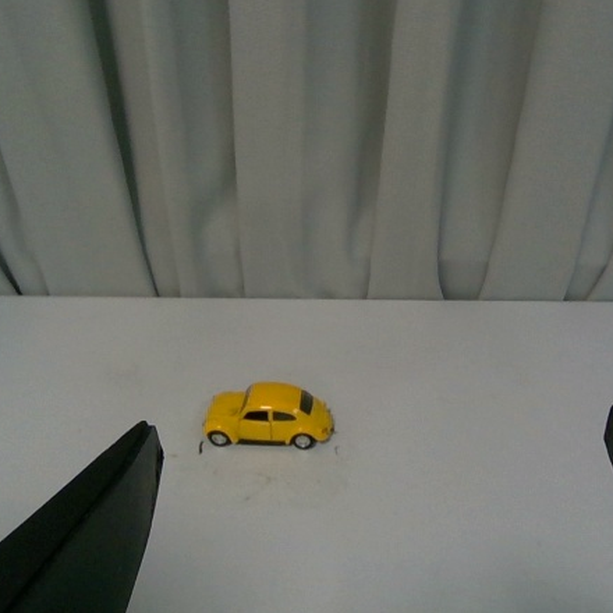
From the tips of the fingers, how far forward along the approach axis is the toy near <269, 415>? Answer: 24.5 centimeters
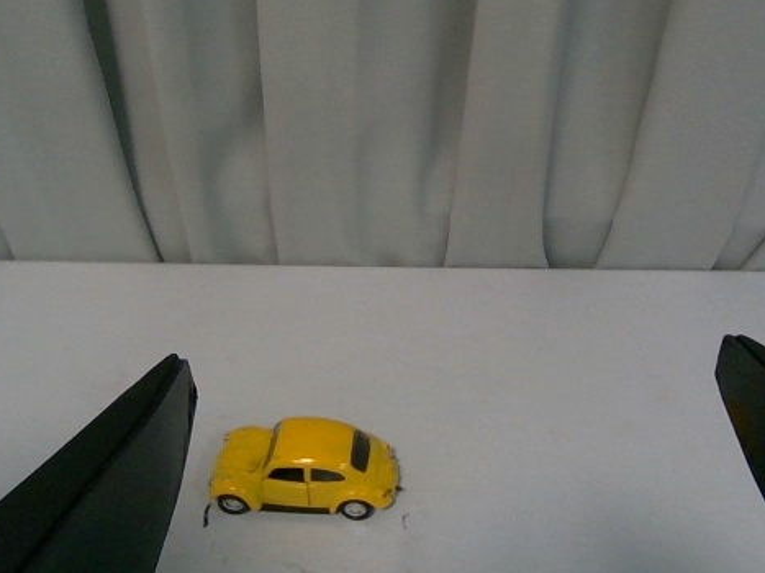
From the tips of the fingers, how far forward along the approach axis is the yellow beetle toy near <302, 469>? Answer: 15.9 centimeters
